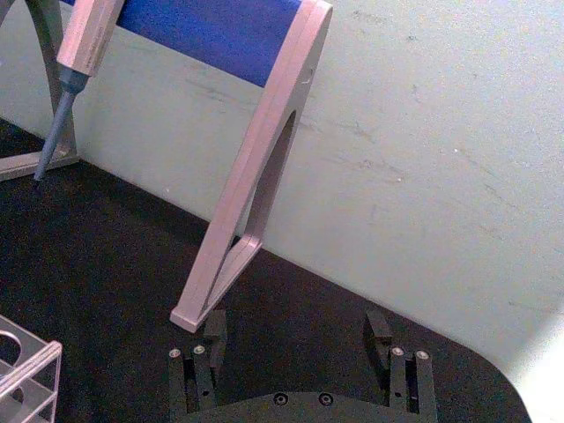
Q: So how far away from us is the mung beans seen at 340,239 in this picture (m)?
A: not visible
